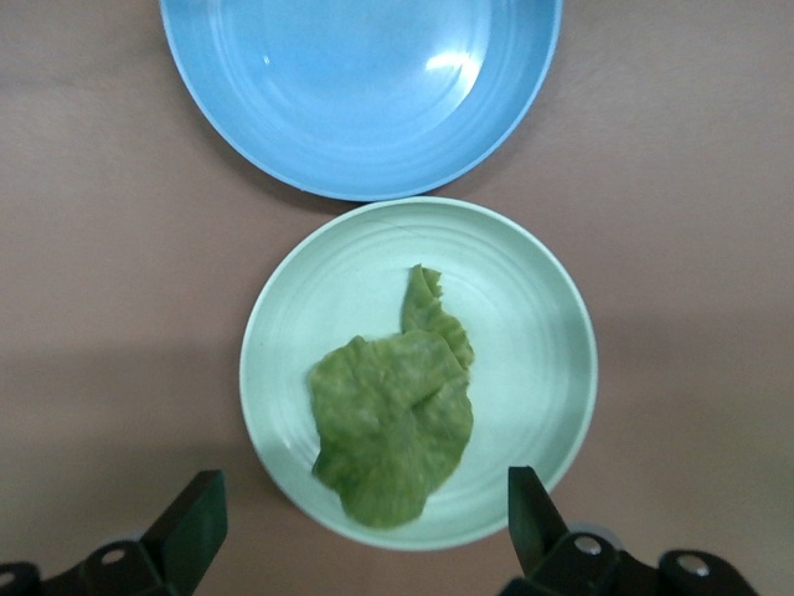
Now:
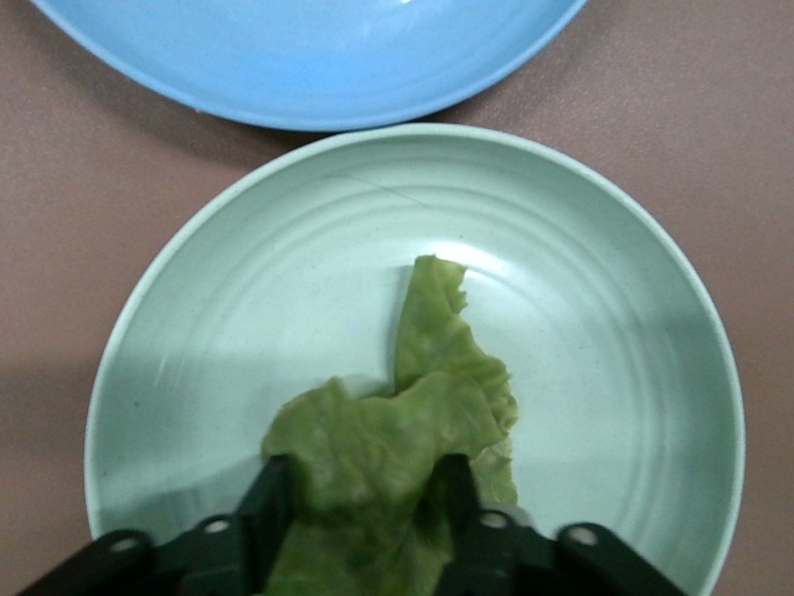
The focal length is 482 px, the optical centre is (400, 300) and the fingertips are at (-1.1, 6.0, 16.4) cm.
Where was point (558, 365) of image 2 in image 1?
[498, 330]
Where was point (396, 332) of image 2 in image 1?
[404, 307]
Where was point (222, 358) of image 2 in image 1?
[305, 320]
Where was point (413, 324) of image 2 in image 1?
[413, 303]
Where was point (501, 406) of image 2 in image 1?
[465, 353]
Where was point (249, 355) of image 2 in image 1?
[320, 320]
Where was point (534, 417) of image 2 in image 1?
[483, 359]
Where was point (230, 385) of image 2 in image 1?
[309, 336]
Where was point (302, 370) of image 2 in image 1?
[349, 329]
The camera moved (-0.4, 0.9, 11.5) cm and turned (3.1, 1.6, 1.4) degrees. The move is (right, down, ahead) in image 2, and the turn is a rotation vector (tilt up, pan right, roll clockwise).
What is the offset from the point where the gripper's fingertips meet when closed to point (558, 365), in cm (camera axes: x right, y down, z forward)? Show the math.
Match in image 1: (498, 330)
Lens distortion: small
Corrected for the turn = (498, 330) rotated by (-3.1, -1.6, -1.4) degrees = (486, 354)
Parallax in x = 486 − 558 = -72 px
Pixels from centre = 486 − 400 = 86 px
Depth = (focal length × move right − pixels from centre × move ahead) / parallax = (482 × (-0.4) − 86 × 11.5) / (-72) = (-192.8 − 989) / (-72) = -1181.8 / (-72) = 16.4 cm
Right of the camera = (x − centre x) × depth / focal length = (558 − 400) × 16.4 / 482 = 5.4 cm
Down from the camera = (y − centre y) × depth / focal length = (365 − 300) × 16.4 / 482 = 2.2 cm
Offset = (right, down, depth) − fingertips = (5.4, 2.2, 16.4) − (-1.1, 6.0, 16.4) = (6.5, -3.8, 0.0) cm
Would the fingertips close on that exact spot? no
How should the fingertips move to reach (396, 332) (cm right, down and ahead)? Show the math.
Match in image 1: (404, 307)
Lens distortion: small
Corrected for the turn = (404, 307) rotated by (-3.1, -1.6, -1.4) degrees = (391, 333)
Parallax in x = 391 − 396 = -5 px, too small to triangulate
Estimated depth ≈ 15.7 cm
Right of the camera = (x − centre x) × depth / focal length = (396 − 400) × 15.7 / 482 = -0.1 cm
Down from the camera = (y − centre y) × depth / focal length = (332 − 300) × 15.7 / 482 = 1.0 cm
Offset = (right, down, depth) − fingertips = (-0.1, 1.0, 15.7) − (-1.1, 6.0, 16.4) = (1.0, -5.0, -0.7) cm
Would the fingertips close on that exact spot? no
